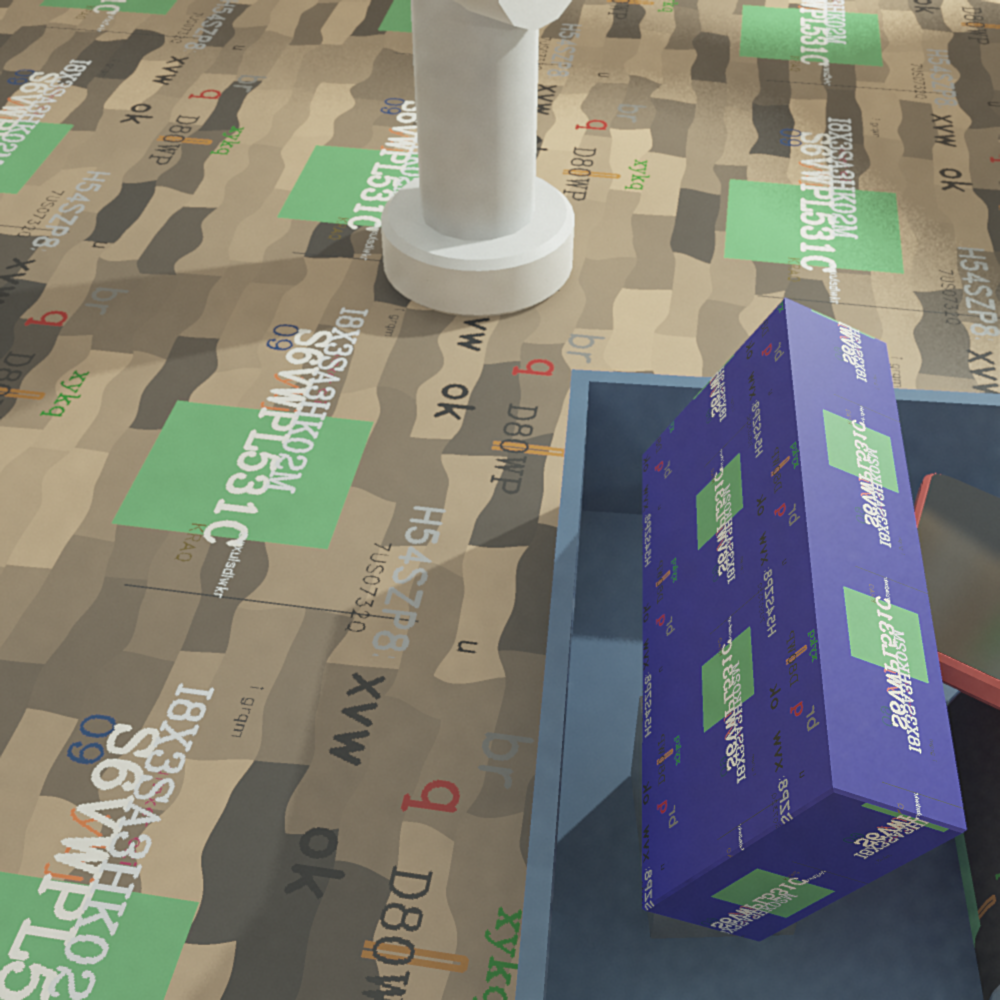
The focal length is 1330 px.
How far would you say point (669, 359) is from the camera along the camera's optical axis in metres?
0.670

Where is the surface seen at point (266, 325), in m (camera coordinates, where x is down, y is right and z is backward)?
(-0.090, -0.121, -0.691)

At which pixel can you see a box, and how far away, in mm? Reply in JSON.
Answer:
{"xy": [787, 639], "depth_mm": 354}

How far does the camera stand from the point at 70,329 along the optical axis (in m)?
0.688

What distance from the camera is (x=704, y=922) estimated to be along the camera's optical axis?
0.380m

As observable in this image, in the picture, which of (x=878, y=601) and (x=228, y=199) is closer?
(x=878, y=601)

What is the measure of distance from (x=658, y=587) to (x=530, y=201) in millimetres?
315

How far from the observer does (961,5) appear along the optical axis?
3.229 ft

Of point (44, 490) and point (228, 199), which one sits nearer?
point (44, 490)

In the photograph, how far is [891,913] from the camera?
0.444 meters

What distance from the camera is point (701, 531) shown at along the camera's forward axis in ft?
1.383

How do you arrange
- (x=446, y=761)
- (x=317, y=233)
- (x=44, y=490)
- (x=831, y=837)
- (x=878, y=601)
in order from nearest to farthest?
1. (x=831, y=837)
2. (x=878, y=601)
3. (x=446, y=761)
4. (x=44, y=490)
5. (x=317, y=233)

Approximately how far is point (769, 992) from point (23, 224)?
58.4 centimetres

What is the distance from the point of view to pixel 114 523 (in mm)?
583

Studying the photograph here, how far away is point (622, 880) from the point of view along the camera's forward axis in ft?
1.485

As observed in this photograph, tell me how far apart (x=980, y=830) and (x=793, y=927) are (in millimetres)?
69

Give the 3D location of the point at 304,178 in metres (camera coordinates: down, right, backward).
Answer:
(-0.193, -0.117, -0.800)

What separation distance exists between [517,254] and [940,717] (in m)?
0.392
